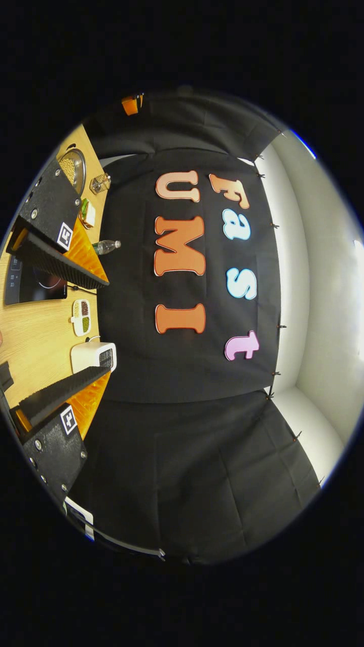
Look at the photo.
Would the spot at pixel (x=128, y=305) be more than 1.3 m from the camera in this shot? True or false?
False
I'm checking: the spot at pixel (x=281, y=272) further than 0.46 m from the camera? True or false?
True
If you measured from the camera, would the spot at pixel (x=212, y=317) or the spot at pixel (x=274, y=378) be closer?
The spot at pixel (x=212, y=317)
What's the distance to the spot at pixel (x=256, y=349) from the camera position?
1.02 m
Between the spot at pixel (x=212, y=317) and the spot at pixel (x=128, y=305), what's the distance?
0.57 m
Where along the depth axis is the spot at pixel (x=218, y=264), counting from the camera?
0.89 m
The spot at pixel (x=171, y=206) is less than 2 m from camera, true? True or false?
True
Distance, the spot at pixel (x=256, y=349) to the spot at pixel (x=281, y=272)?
0.67 m
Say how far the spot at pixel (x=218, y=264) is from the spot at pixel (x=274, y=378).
1.07 m
